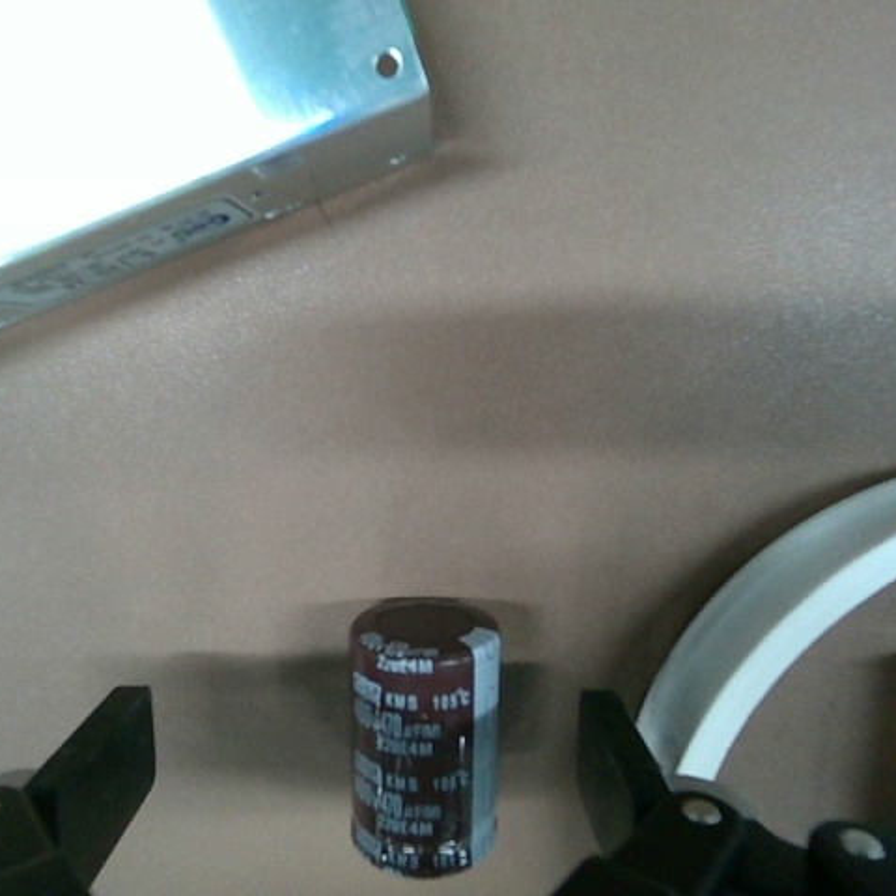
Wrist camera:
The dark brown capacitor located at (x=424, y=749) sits 1.5 in from the gripper's fingertips.
